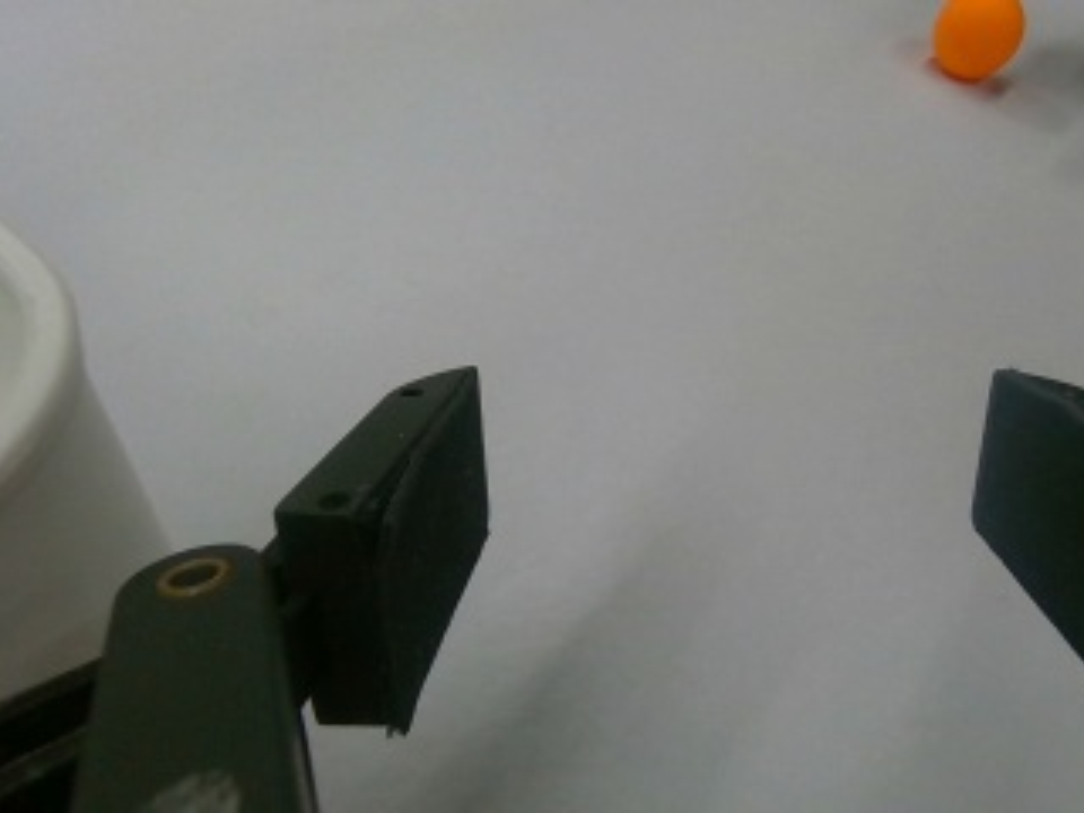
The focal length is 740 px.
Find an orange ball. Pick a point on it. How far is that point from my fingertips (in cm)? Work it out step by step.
Where the fingertips would meet: pixel (724, 448), depth ≈ 11.2 cm
Orange ball: pixel (987, 49), depth ≈ 33.4 cm
Ahead = object depth - fingertip depth = 33.4 - 11.2 = 22.2 cm
Right of the fingertips ≈ 14.2 cm
Down from the fingertips ≈ -17.0 cm
Straight-line distance = √(ahead² + right² + down²) = √(22.2² + 14.2² + (-17.0)²) = 31.4 cm
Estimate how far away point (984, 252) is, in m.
0.261
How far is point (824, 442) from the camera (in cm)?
19.0
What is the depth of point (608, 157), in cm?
25.9
